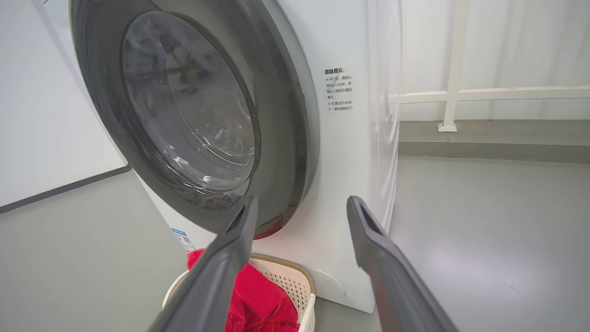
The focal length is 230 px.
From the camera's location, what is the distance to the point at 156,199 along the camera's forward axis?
62.0cm

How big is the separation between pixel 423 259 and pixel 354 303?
0.245 metres

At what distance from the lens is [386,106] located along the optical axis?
1.103ft

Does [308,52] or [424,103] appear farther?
[424,103]

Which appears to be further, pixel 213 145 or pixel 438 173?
pixel 438 173

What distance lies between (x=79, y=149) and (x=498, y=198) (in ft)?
6.792

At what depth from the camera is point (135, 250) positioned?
833 millimetres

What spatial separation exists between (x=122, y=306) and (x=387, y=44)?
0.898m

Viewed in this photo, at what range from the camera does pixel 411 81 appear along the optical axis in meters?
1.004

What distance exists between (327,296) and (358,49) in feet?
1.581

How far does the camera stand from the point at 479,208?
68.3cm

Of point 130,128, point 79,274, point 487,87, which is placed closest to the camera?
point 130,128

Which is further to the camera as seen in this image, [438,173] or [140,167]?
[438,173]

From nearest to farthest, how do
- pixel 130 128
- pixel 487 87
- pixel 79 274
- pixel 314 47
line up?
pixel 314 47, pixel 130 128, pixel 79 274, pixel 487 87

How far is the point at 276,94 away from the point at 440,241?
631 mm

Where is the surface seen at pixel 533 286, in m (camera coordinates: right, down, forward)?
(0.530, 0.266, 0.463)

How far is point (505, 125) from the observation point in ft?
3.066

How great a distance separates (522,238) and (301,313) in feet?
1.977

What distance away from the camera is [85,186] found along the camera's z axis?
1.437 metres

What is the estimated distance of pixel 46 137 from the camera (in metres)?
1.239

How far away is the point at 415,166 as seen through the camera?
93.1cm

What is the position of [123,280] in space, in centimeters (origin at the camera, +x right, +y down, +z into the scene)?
(-54.3, 37.3, 71.7)

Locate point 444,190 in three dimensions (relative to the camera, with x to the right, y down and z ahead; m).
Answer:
(0.529, 0.091, 0.780)
